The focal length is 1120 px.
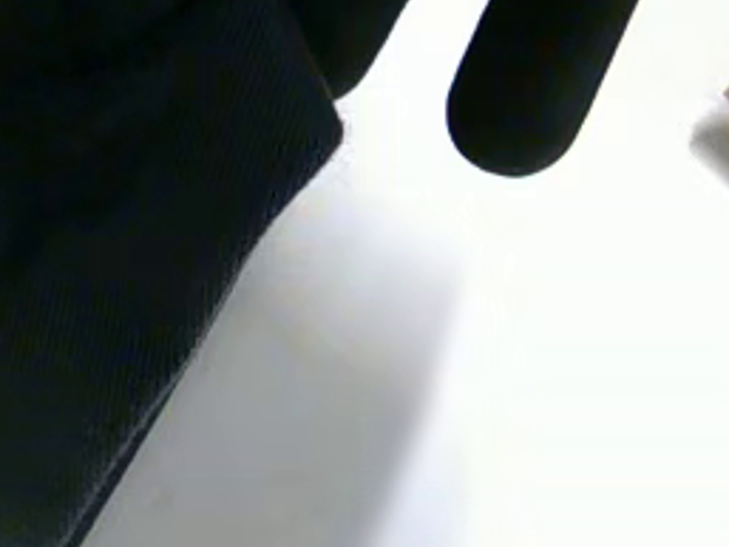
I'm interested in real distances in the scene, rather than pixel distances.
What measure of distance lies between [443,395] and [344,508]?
0.037 m

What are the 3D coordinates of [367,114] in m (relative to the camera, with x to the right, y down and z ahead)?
(0.000, -0.039, 0.274)

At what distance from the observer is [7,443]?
0.400ft

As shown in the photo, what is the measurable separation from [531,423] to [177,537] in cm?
8.0

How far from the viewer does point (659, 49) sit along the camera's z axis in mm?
354

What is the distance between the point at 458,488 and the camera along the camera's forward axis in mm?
213

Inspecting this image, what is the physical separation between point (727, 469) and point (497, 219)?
69 mm

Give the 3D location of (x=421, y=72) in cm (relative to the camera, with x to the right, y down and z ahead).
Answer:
(1.4, -5.3, 29.4)

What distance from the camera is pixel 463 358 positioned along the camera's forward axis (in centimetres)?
23.4

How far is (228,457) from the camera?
19.6 cm

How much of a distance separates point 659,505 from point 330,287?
0.075 metres

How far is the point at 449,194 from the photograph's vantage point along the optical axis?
0.266 metres

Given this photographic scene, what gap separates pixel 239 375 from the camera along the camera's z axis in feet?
0.681

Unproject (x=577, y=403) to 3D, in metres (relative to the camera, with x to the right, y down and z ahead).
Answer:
(0.042, 0.025, 0.241)

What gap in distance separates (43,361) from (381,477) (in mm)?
98

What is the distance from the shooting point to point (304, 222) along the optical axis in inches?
9.44

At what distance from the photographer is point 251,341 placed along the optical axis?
0.213m
